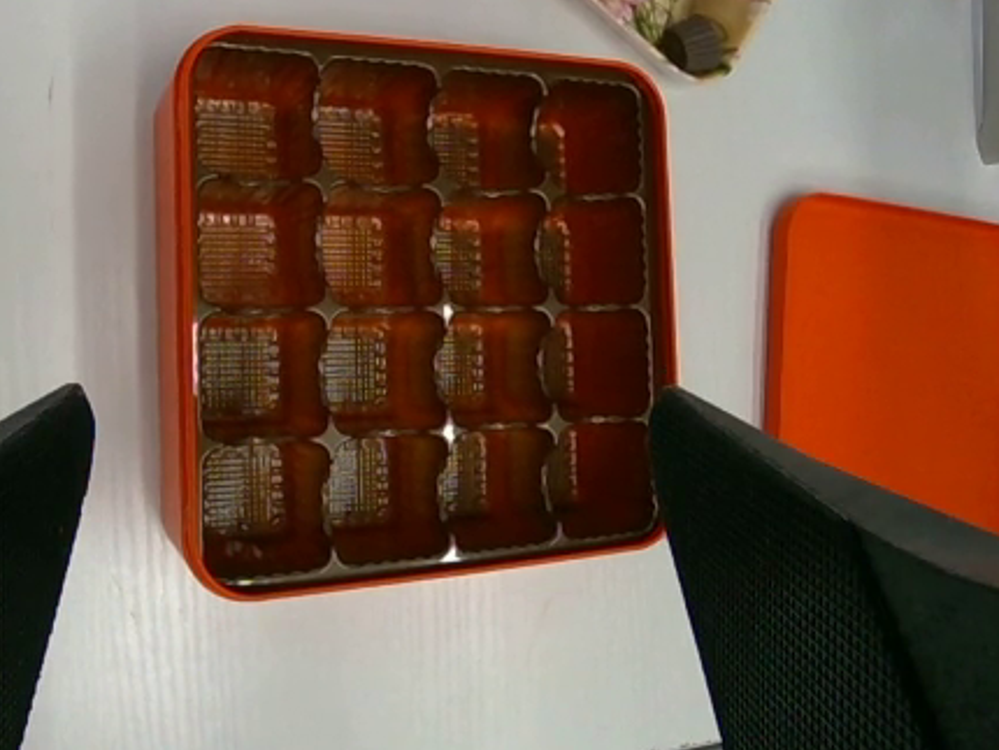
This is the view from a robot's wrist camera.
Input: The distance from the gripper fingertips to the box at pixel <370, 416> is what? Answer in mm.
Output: 187 mm
